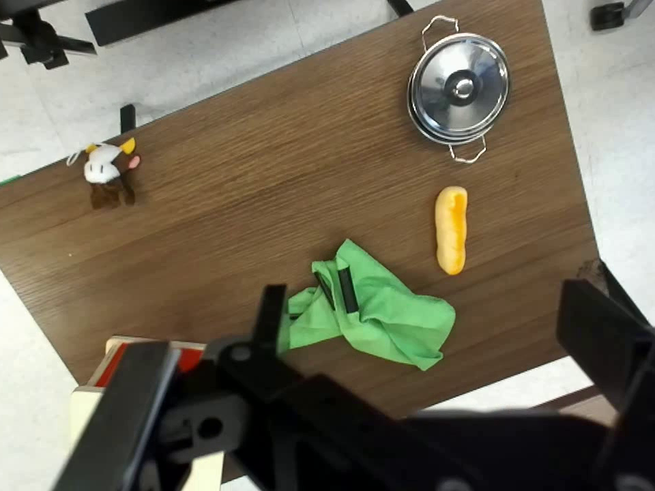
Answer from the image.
<question>Is the camera more than 250 mm away from the brown table at column 197, row 231? (Y/N)</question>
<answer>Y</answer>
<question>From this vantage point, how far off is the lidded steel pot at column 460, row 86, in millimetres?</question>
<answer>462 mm</answer>
<question>Okay, the surface at column 94, row 448 versus the rumpled green cloth at column 395, row 327: which one's closer to the camera?</question>
<answer>The surface at column 94, row 448</answer>
<question>Of the surface at column 219, row 65 and the surface at column 340, row 358, which has the smaller depth?</question>
<answer>The surface at column 340, row 358</answer>
<question>What distance is there between the lidded steel pot at column 460, row 86 and the surface at column 94, row 448, in millimetres?</question>
<answer>447 mm</answer>
<question>Now find how far the brown table at column 197, row 231 is from the yellow bread roll at column 451, row 231. (Unit: millimetres)</question>
<answer>270 mm</answer>
<question>Say the depth of the yellow bread roll at column 451, row 231. (Unit: millimetres)</question>
<answer>524 mm</answer>
